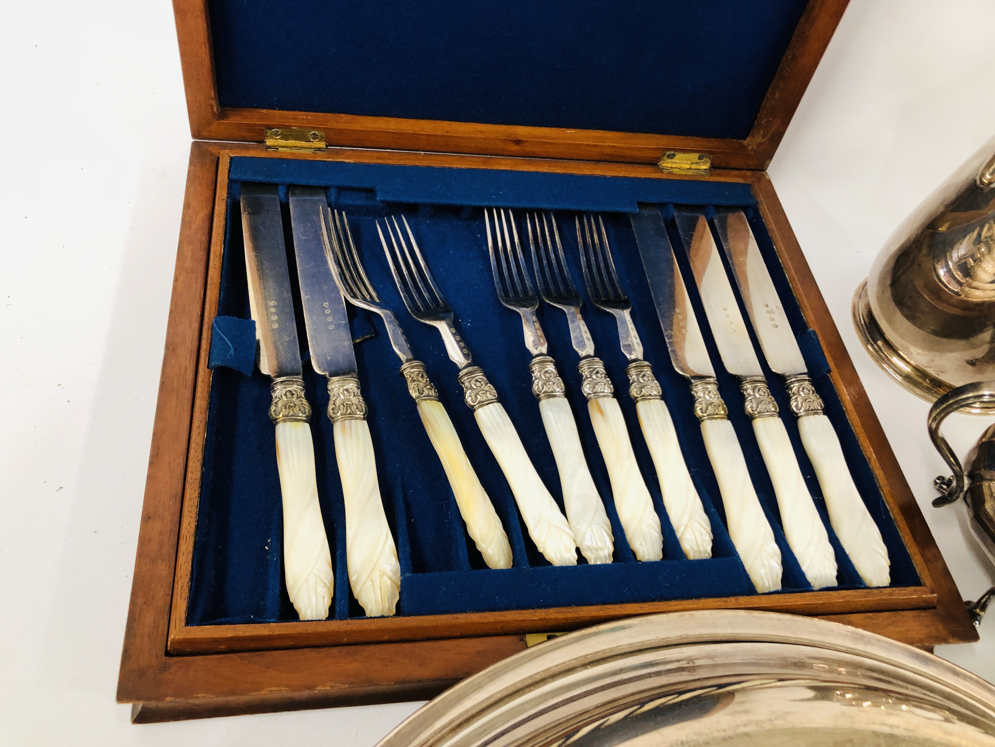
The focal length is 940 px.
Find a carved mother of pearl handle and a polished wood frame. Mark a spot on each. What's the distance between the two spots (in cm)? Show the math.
Carved mother of pearl handle: at (299, 502), depth ≈ 38.3 cm
Polished wood frame: at (422, 644), depth ≈ 35.4 cm
Gap in the image plane ≈ 7.2 cm
Depth gap = 38.3 - 35.4 = 2.9 cm
Distance = √(gap in the image plane² + depth gap²) = √(7.2² + 2.9²) = 7.8 cm
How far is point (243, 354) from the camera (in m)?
0.411
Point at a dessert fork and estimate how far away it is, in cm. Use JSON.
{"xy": [421, 395], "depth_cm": 42.2}
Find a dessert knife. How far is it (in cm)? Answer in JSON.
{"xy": [286, 402], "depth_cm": 40.3}
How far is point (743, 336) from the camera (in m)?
0.474
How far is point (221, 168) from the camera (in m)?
0.470
